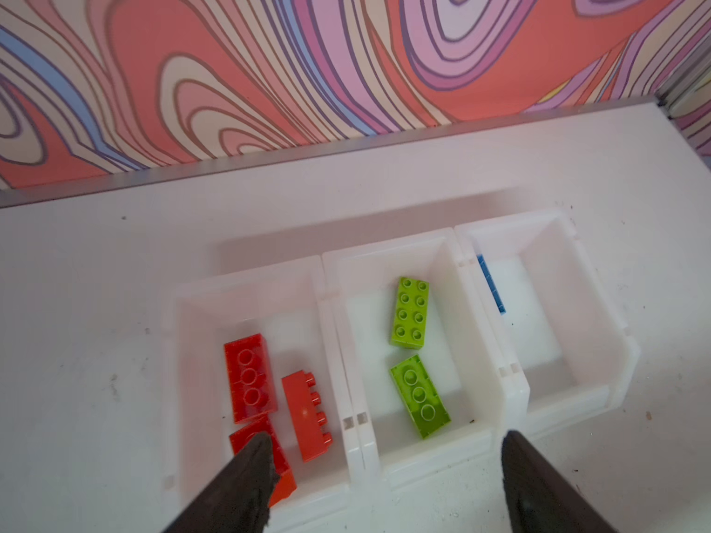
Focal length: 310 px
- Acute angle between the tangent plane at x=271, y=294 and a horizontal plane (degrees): 87
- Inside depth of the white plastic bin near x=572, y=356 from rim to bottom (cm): 7.6
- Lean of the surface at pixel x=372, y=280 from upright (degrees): 4
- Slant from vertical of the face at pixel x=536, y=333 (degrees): 87
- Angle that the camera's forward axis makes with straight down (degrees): 26
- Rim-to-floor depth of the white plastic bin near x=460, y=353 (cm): 7.6
